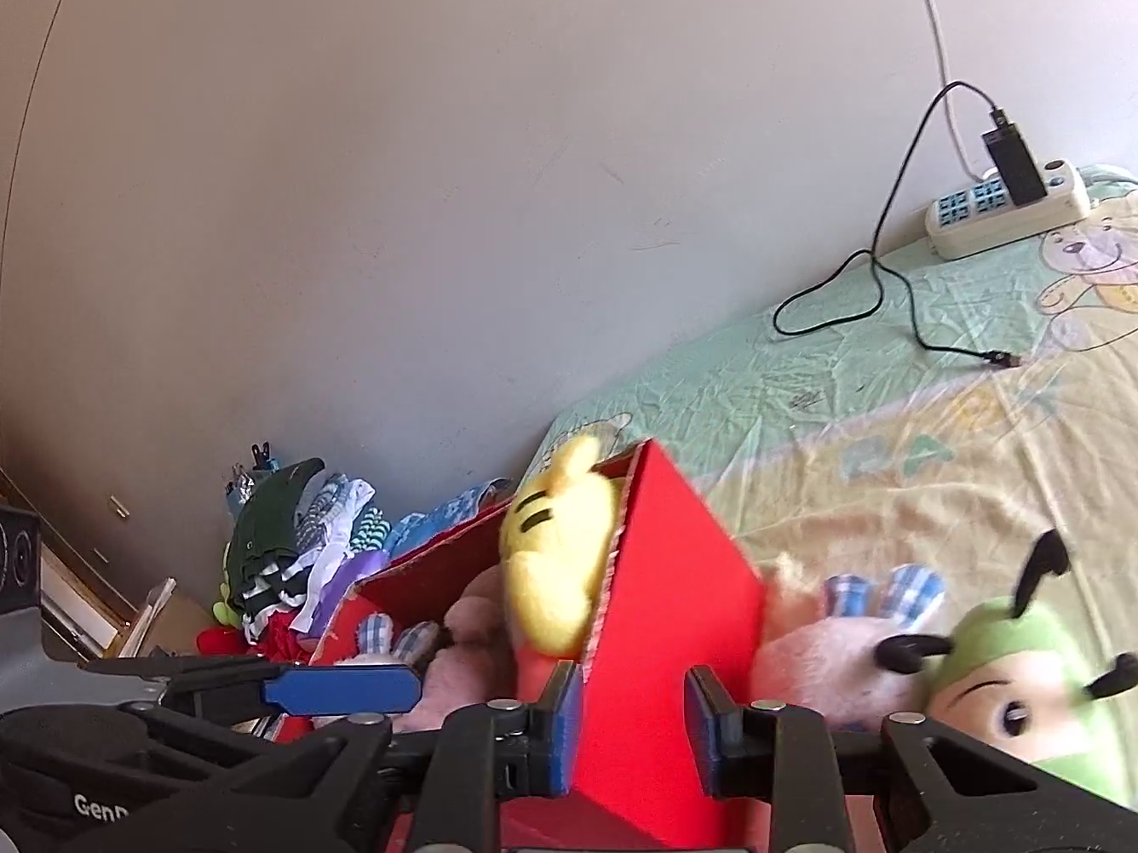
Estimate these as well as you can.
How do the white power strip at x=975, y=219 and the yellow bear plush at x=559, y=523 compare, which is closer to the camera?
The yellow bear plush is closest.

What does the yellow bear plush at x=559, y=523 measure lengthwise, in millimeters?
93 millimeters.

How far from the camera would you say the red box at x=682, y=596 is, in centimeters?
That's 30.0 centimeters.

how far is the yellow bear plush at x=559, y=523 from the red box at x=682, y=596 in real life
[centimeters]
approx 7.1 centimeters

